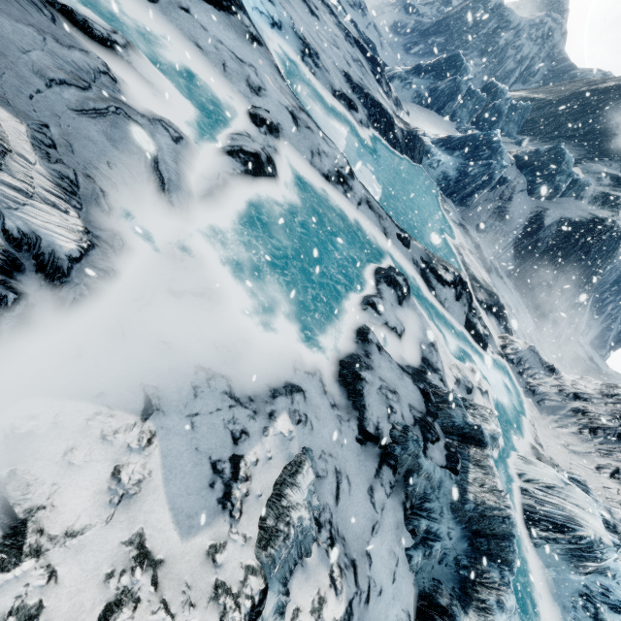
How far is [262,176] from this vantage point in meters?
6.46

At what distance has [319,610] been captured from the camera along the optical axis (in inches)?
117

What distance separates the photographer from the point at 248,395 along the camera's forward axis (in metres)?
3.81

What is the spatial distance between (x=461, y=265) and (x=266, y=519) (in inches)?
739

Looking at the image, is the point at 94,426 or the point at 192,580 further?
the point at 94,426

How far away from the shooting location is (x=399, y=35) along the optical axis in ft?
229

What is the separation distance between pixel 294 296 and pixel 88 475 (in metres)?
4.09

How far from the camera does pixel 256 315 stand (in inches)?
191

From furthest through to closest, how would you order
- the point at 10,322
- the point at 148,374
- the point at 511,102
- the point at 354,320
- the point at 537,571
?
the point at 511,102 → the point at 537,571 → the point at 354,320 → the point at 148,374 → the point at 10,322

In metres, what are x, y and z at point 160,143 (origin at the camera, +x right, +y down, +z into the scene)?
(-2.25, -2.51, 4.66)

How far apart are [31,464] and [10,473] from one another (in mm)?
120

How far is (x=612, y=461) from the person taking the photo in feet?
43.4

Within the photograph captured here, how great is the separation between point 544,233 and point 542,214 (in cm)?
192

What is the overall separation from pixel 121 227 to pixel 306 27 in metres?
19.2

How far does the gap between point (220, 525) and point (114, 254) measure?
9.82 ft

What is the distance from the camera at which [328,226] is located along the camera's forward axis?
822cm

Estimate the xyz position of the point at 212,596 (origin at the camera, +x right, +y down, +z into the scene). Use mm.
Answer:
(-756, 2216, 2408)

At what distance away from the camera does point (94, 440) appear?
2582 millimetres

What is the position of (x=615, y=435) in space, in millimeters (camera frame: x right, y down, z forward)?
(13560, 5540, 13797)

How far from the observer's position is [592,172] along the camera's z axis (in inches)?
1414

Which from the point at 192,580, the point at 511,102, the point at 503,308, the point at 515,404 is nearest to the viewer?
the point at 192,580

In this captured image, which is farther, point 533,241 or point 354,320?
point 533,241

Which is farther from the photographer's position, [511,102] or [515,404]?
[511,102]
